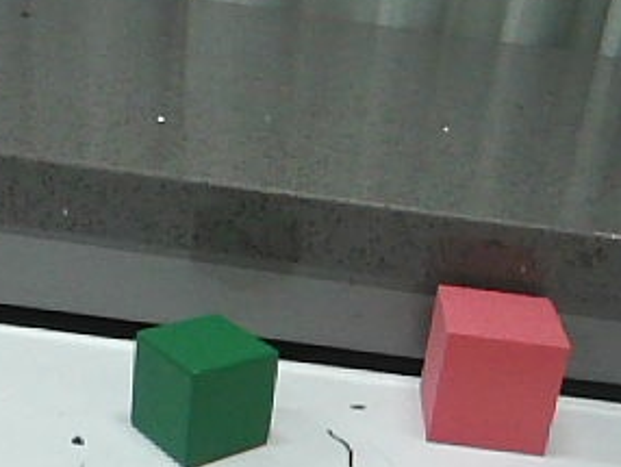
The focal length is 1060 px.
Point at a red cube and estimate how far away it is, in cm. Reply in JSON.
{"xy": [500, 346], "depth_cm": 50.0}
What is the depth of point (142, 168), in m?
0.56
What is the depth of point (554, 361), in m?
0.50
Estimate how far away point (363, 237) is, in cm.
55.8
